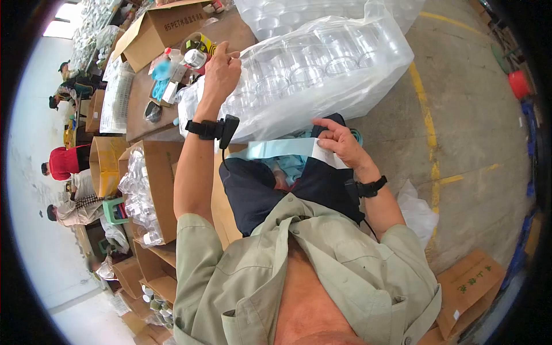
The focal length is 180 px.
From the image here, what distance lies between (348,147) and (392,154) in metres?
0.75

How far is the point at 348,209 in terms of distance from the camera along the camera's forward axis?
524 millimetres

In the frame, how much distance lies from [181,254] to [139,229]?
1090 millimetres

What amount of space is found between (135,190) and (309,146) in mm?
959

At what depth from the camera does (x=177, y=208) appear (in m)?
0.31

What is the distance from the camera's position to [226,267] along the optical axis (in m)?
0.26

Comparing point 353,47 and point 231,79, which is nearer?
point 231,79

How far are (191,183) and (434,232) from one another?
4.655 feet

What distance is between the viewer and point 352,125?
0.97 metres

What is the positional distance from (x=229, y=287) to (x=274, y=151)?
345mm

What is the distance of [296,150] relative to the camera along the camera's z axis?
42.6 centimetres

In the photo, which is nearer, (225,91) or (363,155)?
(225,91)

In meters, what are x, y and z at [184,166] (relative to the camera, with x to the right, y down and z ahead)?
(-0.178, -0.005, 0.303)

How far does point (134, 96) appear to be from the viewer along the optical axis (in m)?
0.95

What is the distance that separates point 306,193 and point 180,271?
0.44m

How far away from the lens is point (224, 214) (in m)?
0.95

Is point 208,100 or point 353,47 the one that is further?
point 353,47

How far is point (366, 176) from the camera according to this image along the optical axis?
391mm

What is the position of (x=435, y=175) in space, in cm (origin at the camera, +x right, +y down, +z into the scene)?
(101.4, 4.1, 80.2)

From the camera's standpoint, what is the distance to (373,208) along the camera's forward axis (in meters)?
0.39

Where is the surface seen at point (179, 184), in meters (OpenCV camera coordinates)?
(-0.192, 0.030, 0.306)
